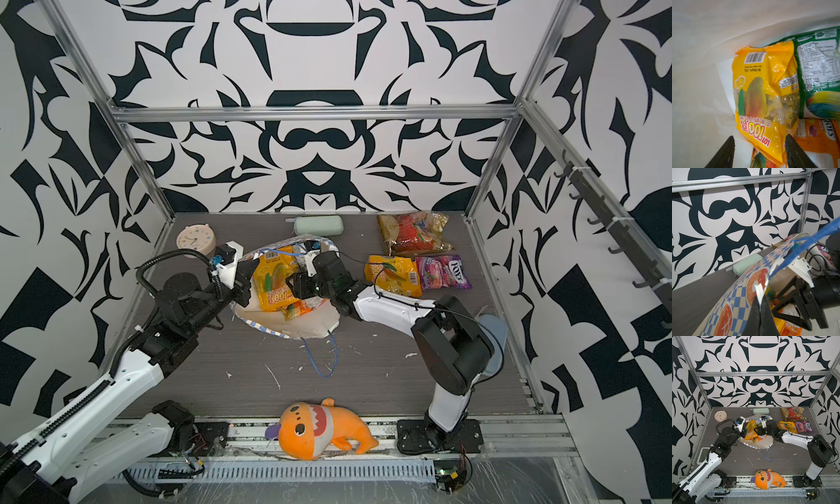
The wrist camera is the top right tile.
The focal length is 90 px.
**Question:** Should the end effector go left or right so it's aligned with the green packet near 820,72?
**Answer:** right

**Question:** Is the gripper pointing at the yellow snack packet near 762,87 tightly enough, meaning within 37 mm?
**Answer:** Yep.

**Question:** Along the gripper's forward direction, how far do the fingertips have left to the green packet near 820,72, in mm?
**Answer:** 69

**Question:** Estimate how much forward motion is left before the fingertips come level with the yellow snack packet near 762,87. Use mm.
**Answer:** 64

